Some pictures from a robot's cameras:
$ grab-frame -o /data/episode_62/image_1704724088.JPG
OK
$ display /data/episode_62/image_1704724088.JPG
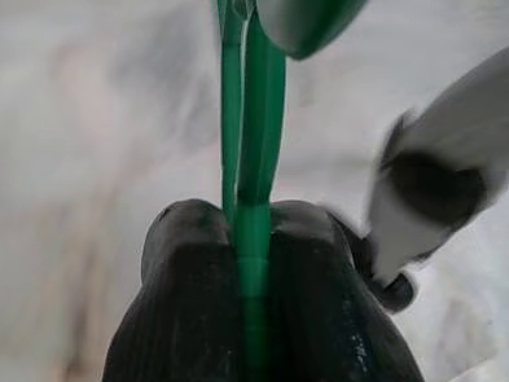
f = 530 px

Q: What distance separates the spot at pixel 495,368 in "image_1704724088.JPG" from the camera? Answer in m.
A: 0.788
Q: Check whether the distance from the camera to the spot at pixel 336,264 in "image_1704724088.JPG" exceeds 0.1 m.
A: No
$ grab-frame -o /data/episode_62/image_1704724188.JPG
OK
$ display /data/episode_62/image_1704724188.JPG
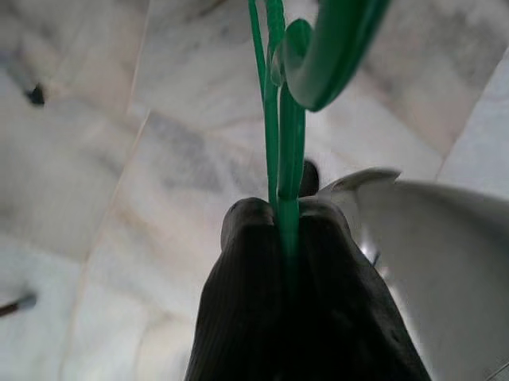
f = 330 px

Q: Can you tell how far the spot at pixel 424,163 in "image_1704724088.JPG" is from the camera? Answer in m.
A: 0.389
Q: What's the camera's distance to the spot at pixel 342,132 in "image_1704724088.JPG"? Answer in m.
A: 0.867
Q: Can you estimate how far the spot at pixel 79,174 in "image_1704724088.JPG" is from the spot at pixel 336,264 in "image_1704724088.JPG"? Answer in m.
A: 0.765
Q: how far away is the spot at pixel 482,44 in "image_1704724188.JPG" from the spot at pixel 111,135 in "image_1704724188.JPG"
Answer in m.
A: 0.722
